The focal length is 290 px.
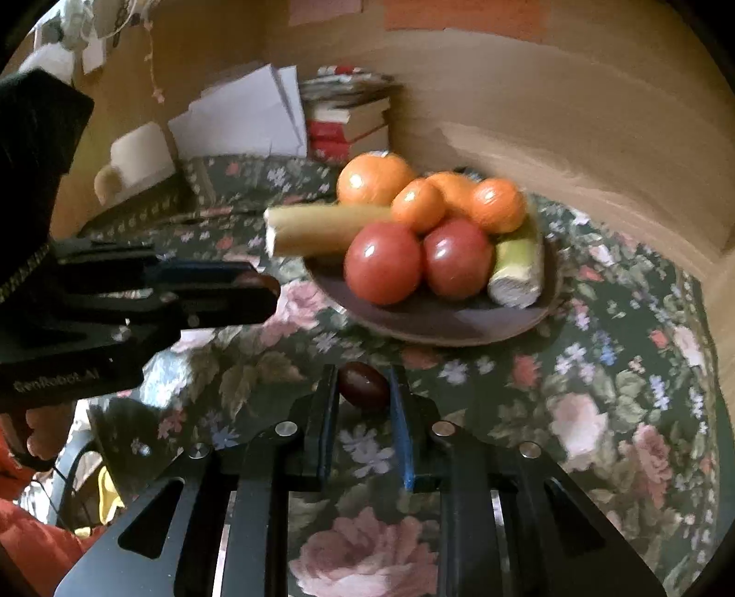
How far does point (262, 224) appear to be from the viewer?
0.267 meters

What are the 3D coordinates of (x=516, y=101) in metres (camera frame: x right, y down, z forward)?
(0.176, -0.231, 0.242)

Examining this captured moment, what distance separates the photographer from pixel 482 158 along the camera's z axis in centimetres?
31.9

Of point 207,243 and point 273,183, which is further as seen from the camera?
point 273,183

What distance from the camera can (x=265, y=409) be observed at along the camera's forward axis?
131 mm

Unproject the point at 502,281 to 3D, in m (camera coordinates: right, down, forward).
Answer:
(0.076, -0.010, 0.148)

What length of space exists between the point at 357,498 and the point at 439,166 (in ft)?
1.283

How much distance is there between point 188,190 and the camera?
32.8cm

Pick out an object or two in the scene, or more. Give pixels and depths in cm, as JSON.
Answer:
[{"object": "pale mug", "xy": [137, 161], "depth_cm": 24.9}, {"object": "dark brown plate", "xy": [462, 323], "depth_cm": 15.7}]

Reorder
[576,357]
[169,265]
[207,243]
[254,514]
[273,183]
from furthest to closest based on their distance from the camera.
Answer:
1. [273,183]
2. [207,243]
3. [576,357]
4. [169,265]
5. [254,514]

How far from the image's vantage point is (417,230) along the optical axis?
164 mm

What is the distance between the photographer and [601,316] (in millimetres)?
163

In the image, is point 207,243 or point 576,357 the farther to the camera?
point 207,243

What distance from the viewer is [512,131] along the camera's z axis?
271mm

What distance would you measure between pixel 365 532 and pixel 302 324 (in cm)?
12.4

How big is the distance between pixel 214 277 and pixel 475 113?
1.126 ft

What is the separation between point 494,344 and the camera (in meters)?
0.155

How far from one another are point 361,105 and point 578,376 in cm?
34.9
